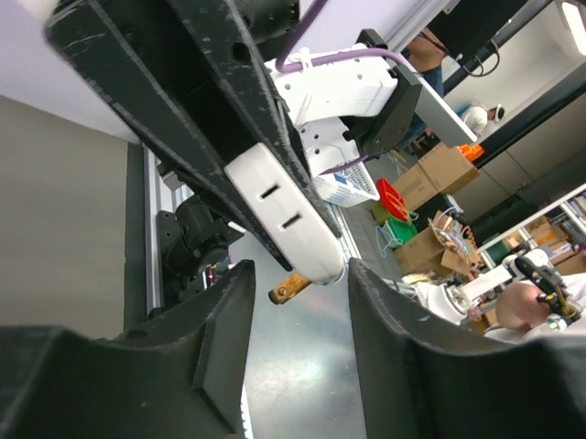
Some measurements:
What's the distance from my viewpoint to the white slotted block seen at (275, 206)? Reply in plain English.
About 119 millimetres.
Is the white slotted block seen at (275, 206) left or right of the gripper, and by how much? Reply in plain English.
Should be 8 millimetres left.
